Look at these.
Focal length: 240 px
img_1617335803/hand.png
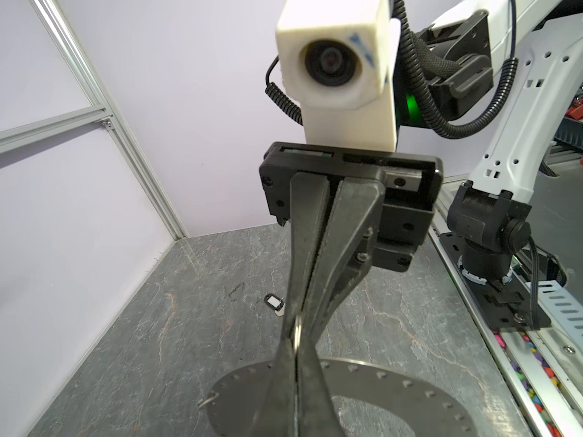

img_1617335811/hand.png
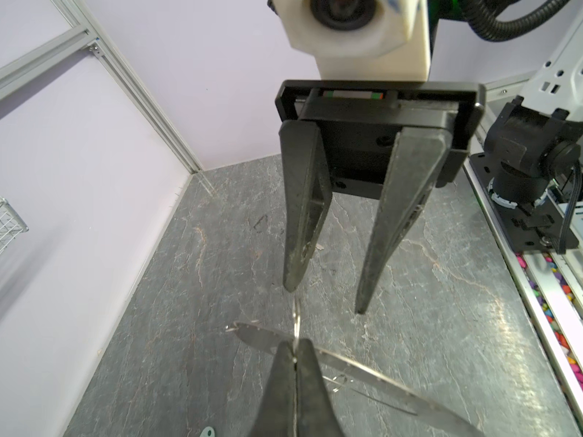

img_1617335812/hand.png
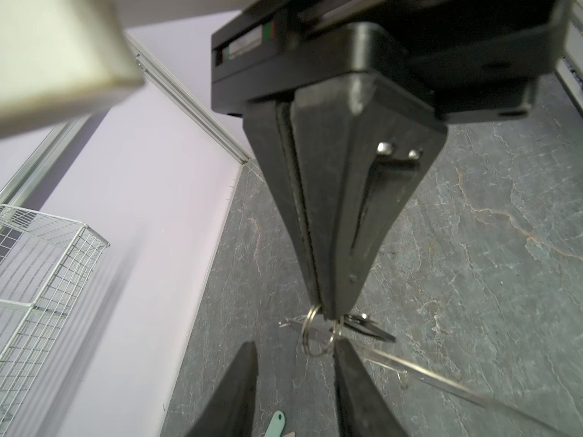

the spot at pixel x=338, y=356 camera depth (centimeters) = 8.7
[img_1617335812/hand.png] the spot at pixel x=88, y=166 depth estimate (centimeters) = 51.0
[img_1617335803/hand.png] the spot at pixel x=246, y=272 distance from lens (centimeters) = 58.3
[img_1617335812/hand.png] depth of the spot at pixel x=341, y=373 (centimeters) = 8.1
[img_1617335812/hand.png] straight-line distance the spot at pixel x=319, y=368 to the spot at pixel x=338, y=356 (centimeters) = 32.8
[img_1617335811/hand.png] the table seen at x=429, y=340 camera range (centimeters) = 32.7
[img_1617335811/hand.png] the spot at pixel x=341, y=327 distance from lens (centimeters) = 37.3
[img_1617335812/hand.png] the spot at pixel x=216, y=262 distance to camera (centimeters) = 65.7
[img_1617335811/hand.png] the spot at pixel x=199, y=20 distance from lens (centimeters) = 53.8
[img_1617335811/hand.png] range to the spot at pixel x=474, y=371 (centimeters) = 29.4
